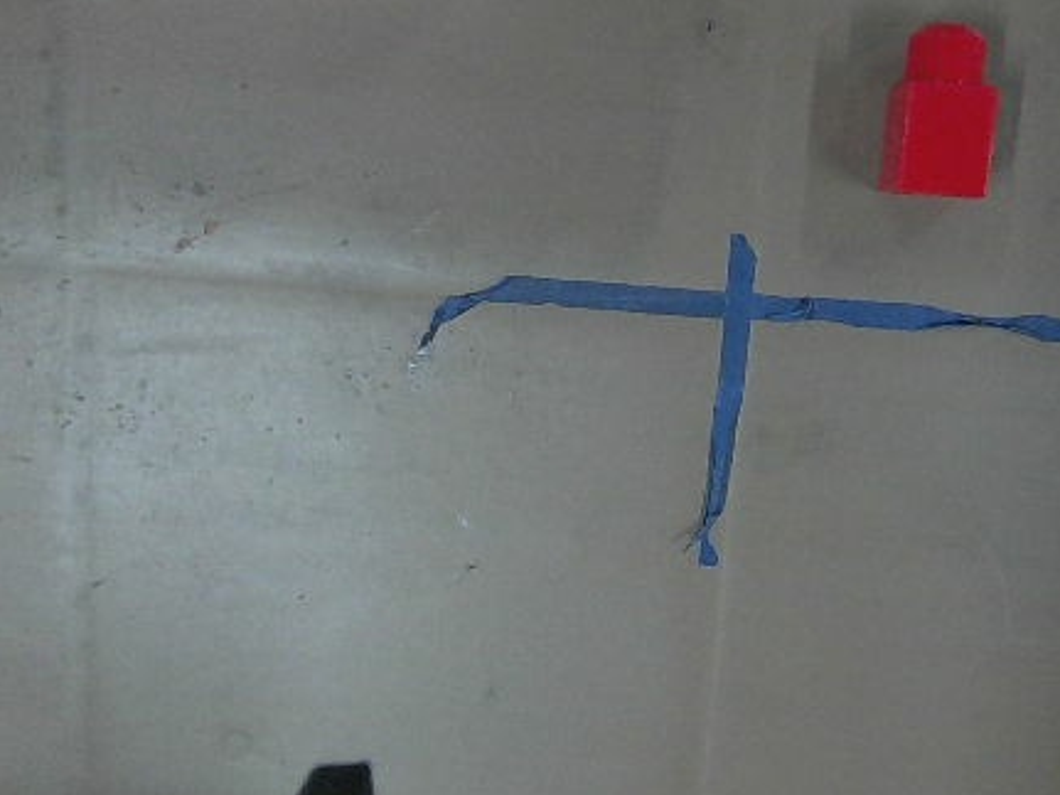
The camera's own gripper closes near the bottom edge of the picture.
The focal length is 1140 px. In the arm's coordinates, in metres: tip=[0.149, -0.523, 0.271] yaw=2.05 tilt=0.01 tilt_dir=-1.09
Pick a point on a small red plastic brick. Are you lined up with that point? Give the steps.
Small red plastic brick: pixel (940, 126)
Spot straight below the gripper: (672, 442)
Error right in the image ≈ 0.091 m
Error up in the image ≈ 0.113 m
Image right, in the arm's axes = (cos(yaw), sin(yaw)) = (cos(2.05), sin(2.05)) = (-0.461, 0.887)
Image up, in the arm's axes = (-sin(yaw), cos(yaw)) = (-0.887, -0.461)
Move = error right × image right + error up × image up = 0.091 × (-0.461, 0.887) + 0.113 × (-0.887, -0.461) = (-0.142, 0.029) m
Goal = tip + move = (0.149, -0.523) + (-0.142, 0.029) = (0.007, -0.494) m
Length of the move = √((-0.142)² + 0.029²) = 0.145 m
Lined up (within 0.02 m)? 0.145 ≥ 0.02, so no
